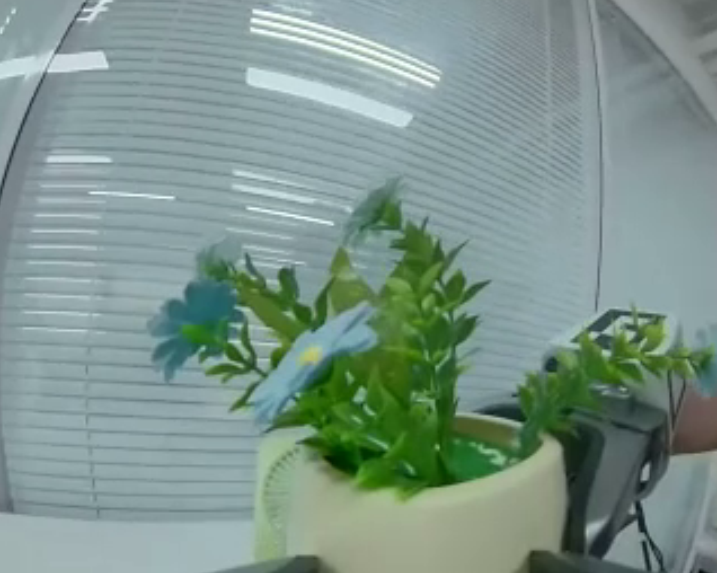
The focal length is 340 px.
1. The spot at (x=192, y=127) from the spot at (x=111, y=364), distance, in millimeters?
roughly 341 mm
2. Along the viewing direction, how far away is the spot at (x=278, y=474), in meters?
Looks like 0.32 m.
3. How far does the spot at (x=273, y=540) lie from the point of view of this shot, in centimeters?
27 cm.
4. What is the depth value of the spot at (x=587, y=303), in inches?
24 in.
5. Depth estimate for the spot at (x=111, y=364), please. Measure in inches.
Depth: 17 in.
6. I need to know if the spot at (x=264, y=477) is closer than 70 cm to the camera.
yes
